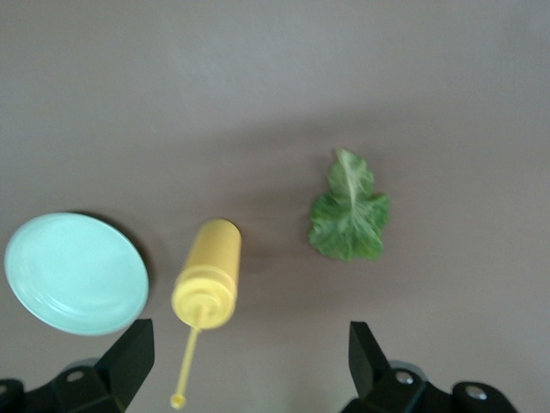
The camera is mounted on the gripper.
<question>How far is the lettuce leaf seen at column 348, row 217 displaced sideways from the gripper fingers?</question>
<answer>Probably 11.4 cm right.</answer>
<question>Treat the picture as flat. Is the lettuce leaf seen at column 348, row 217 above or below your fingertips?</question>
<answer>In the picture, the lettuce leaf seen at column 348, row 217 is above the fingertips.</answer>
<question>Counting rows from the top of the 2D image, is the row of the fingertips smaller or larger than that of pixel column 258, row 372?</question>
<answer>The row number is smaller for the fingertips.</answer>
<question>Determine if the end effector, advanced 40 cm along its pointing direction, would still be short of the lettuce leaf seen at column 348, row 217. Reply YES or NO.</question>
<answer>NO</answer>
